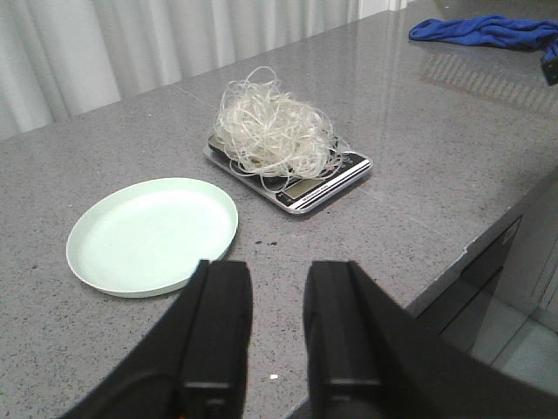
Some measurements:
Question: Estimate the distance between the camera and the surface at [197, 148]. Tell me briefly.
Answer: Estimated at 25.3 inches.

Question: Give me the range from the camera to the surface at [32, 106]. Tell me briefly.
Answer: 28.1 inches, roughly.

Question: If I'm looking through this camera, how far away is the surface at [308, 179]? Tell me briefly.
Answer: Close to 20.7 inches.

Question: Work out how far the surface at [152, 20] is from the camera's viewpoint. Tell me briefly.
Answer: It's about 30.8 inches away.

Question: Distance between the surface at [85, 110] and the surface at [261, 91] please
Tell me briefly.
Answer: About 15.8 inches, straight-line.

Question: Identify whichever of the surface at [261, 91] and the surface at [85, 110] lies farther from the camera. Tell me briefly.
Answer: The surface at [85, 110] lies farther out.

